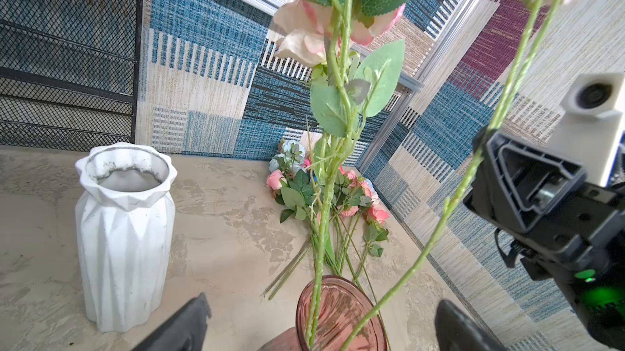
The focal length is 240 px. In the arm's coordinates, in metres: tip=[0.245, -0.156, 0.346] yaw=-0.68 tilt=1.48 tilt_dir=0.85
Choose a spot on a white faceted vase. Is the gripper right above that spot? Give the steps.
White faceted vase: pixel (126, 209)
Where the gripper would land: below the picture
Error right in the picture ≈ -0.134 m
Error up in the picture ≈ 0.109 m
Picture right, in the arm's axes = (cos(yaw), sin(yaw)) = (cos(-0.68), sin(-0.68)) = (0.778, -0.629)
Picture up, in the arm's axes = (-sin(yaw), cos(yaw)) = (0.629, 0.778)
Move = error right * picture right + error up * picture up = -0.134 * (0.778, -0.629) + 0.109 * (0.629, 0.778) = (-0.036, 0.169) m
Goal = tip + move = (0.245, -0.156) + (-0.036, 0.169) = (0.209, 0.013) m
Length of the move = sqrt((-0.036)^2 + 0.169^2) = 0.173 m
Lined up (within 0.02 m)? 0.173 >= 0.02, so no
